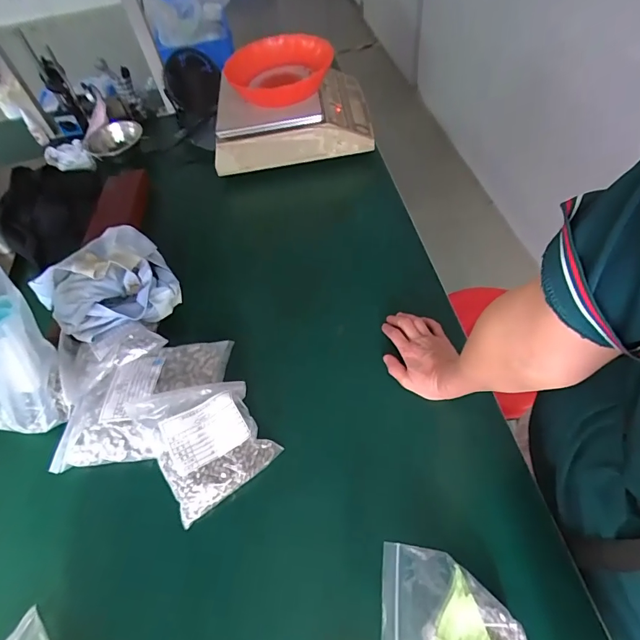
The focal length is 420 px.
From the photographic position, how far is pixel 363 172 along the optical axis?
854 mm

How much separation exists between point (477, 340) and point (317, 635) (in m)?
0.388

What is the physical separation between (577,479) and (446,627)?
19.2 centimetres

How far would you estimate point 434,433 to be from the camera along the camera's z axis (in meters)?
0.539

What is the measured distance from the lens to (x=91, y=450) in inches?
21.36

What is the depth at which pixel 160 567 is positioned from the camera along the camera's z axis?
0.495 meters

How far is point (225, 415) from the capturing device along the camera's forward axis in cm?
51.5

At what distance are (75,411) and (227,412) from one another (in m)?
0.221

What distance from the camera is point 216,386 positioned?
0.549 meters

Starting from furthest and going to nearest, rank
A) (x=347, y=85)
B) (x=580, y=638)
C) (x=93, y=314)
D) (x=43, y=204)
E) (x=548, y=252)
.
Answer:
(x=347, y=85)
(x=43, y=204)
(x=93, y=314)
(x=580, y=638)
(x=548, y=252)

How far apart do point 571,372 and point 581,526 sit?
0.699ft

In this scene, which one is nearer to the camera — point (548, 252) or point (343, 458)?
point (548, 252)

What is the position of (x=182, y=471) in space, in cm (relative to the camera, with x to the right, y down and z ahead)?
(-16.5, 18.1, 49.8)

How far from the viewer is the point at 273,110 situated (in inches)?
33.49

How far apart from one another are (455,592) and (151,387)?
0.422 meters

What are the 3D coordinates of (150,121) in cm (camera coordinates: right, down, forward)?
(-43.1, -50.7, 106.1)

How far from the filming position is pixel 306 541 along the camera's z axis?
529 mm

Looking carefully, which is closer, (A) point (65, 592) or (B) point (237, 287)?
(A) point (65, 592)

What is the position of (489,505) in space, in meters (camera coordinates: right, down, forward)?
(0.204, 0.224, 0.503)

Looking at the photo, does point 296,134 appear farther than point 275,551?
Yes

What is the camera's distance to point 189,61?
3.190 ft

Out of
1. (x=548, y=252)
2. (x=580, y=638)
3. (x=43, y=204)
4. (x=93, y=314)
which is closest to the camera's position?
(x=548, y=252)

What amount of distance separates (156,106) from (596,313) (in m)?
1.175
